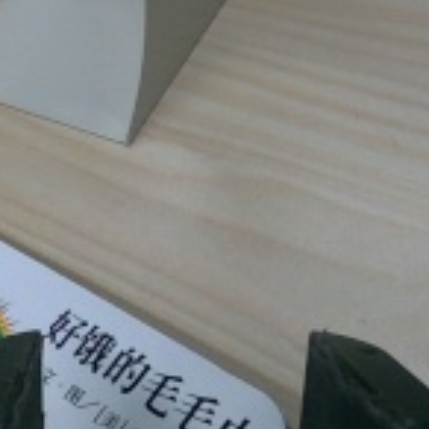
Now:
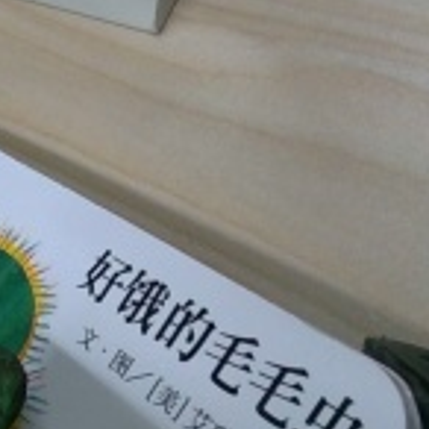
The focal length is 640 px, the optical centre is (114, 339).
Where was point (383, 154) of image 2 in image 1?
[297, 240]
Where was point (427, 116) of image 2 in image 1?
[327, 216]
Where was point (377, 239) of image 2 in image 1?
[294, 299]
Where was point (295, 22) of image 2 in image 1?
[232, 146]
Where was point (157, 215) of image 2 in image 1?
[124, 277]
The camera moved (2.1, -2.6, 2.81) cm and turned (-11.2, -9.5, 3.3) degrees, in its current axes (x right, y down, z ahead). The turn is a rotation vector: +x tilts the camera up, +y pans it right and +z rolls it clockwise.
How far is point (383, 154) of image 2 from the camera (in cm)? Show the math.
Same point in image 1: (297, 240)
Lens distortion: small
Corrected for the turn = (297, 240) rotated by (11.2, 9.5, -3.3) degrees = (422, 79)
Shift in y = 79 - 154 = -75 px
Pixels from centre = 79 - 339 = -260 px
Depth = (focal length * move down - pixels from centre * move ahead) / shift = (640 * (-2.6) - (-260) * 2.81) / (-75) = (-1664 - (-730.6)) / (-75) = -933.4 / (-75) = 12.4 cm
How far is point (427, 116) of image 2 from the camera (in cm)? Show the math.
Same point in image 1: (327, 216)
Lens distortion: small
Corrected for the turn = (327, 216) rotated by (11.2, 9.5, -3.3) degrees = (459, 46)
Shift in y = 46 - 116 = -70 px
Pixels from centre = 46 - 339 = -293 px
Depth = (focal length * move down - pixels from centre * move ahead) / shift = (640 * (-2.6) - (-293) * 2.81) / (-70) = (-1664 - (-823.33)) / (-70) = -840.67 / (-70) = 12.0 cm
